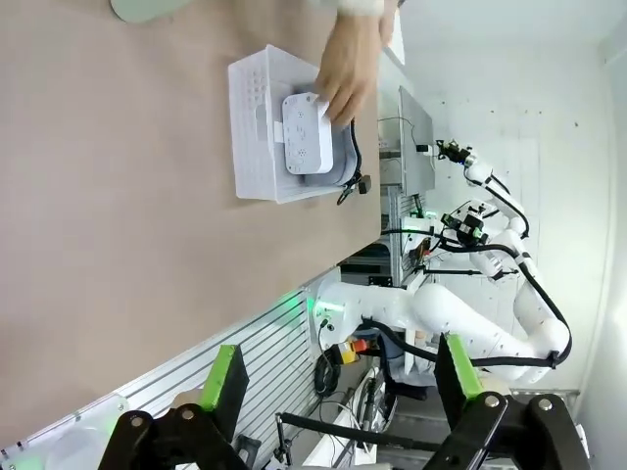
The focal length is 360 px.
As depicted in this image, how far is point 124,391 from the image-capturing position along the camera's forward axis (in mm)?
460

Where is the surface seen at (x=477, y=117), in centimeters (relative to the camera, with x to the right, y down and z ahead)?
(159.4, -120.7, 307.8)

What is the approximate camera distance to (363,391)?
1.15m

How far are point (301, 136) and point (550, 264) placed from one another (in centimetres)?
332.4

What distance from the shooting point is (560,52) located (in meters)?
2.44

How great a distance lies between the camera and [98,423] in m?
0.40

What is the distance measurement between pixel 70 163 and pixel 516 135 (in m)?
3.53

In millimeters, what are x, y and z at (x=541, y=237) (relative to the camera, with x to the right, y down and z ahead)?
(2183, -31, 2940)

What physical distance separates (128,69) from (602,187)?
3.66 meters

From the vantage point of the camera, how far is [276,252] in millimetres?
594

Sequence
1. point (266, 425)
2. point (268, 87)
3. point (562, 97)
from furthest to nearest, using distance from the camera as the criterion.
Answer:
point (562, 97), point (266, 425), point (268, 87)

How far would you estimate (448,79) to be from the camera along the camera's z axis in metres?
3.14

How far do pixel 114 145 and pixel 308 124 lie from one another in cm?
33.1

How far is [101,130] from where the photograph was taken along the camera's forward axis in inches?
11.73

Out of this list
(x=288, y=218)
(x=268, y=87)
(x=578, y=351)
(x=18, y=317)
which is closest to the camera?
(x=18, y=317)

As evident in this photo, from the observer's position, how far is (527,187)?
2.94m

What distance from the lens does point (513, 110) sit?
286.4 cm

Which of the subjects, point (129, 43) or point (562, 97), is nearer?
point (129, 43)

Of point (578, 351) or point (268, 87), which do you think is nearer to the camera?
point (268, 87)

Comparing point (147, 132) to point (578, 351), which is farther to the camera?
point (578, 351)

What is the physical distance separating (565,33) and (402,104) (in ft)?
7.28

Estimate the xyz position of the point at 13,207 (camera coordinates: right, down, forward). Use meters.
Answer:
(-0.254, -0.028, 0.222)

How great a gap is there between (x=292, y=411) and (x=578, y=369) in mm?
3604
